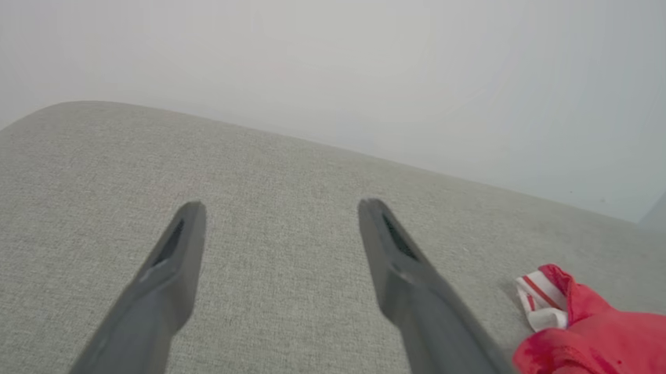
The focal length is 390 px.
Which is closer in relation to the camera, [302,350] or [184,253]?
[184,253]

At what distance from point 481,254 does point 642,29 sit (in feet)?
1.695

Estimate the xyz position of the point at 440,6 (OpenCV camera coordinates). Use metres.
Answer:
(0.155, -0.262, 0.558)

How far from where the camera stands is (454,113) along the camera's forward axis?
661mm

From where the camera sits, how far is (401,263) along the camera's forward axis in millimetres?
84

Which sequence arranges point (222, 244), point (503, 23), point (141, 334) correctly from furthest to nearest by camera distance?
1. point (503, 23)
2. point (222, 244)
3. point (141, 334)

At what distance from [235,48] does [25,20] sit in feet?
1.088

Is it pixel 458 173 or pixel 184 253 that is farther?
pixel 458 173

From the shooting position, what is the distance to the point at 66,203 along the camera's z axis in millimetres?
279

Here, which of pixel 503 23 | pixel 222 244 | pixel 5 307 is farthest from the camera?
pixel 503 23

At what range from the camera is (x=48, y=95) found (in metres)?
0.584

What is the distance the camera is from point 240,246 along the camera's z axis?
0.940 feet

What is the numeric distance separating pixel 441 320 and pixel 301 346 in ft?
0.594

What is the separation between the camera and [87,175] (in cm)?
31.2

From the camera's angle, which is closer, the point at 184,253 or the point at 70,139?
the point at 184,253

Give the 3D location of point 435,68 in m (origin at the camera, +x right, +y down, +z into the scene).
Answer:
(0.159, -0.187, 0.615)

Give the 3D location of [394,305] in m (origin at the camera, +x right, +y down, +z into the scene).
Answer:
(0.012, 0.025, 0.084)

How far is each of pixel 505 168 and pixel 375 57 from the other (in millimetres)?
325

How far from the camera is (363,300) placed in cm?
27.8

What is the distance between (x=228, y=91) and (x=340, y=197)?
0.335 meters

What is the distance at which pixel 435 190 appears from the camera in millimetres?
432

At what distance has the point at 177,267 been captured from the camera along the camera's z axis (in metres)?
0.081

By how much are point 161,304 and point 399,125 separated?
62.2 cm
